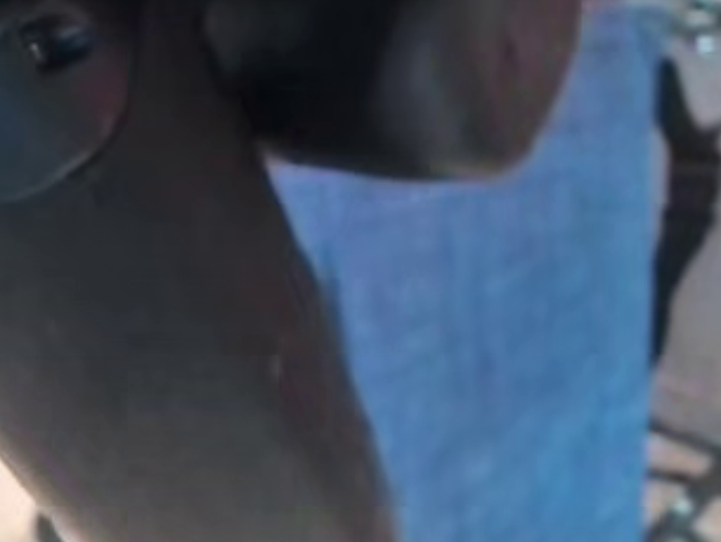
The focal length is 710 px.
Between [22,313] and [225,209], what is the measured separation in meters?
0.018

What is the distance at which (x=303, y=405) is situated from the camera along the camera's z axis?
6.8cm

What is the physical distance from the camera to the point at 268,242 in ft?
0.208

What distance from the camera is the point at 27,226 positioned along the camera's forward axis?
5.2cm

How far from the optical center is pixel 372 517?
0.081 metres

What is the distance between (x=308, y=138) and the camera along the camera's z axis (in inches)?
2.86

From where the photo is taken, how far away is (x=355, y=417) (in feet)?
0.250

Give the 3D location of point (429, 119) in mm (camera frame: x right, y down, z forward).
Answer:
(6, -14, 68)

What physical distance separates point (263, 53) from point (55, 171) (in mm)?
28

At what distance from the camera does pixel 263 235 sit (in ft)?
0.206

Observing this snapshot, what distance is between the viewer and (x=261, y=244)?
63mm

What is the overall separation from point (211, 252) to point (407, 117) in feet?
0.078

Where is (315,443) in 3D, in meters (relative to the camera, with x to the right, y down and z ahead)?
(-0.004, 0.016, 0.070)

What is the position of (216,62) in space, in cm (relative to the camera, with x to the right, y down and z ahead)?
(-1.3, -1.9, 6.4)

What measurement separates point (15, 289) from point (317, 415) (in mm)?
30

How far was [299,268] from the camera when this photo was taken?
68 mm

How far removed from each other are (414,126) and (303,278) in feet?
0.059
